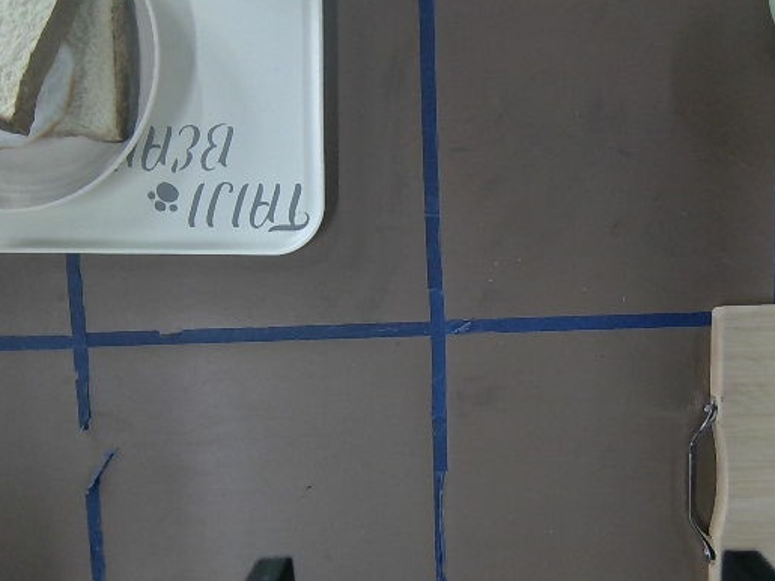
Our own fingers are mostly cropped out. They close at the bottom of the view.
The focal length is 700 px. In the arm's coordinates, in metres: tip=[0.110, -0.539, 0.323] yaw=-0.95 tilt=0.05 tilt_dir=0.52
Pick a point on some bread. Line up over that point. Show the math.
Bread: pixel (98, 113)
Where the gripper would land: (468, 381)
Gap right in the picture ≈ -0.233 m
Gap up in the picture ≈ 0.179 m
Picture right, in the arm's axes = (cos(yaw), sin(yaw)) = (cos(-0.95), sin(-0.95)) = (0.582, -0.813)
Picture up, in the arm's axes = (-sin(yaw), cos(yaw)) = (0.813, 0.582)
Move = gap right * picture right + gap up * picture up = -0.233 * (0.582, -0.813) + 0.179 * (0.813, 0.582) = (0.010, 0.294) m
Target = tip + move = (0.110, -0.539) + (0.010, 0.294) = (0.120, -0.245) m
Distance to move = sqrt(0.010^2 + 0.294^2) = 0.294 m
Lined up to begin with (within 0.02 m)? 0.294 >= 0.02, so no
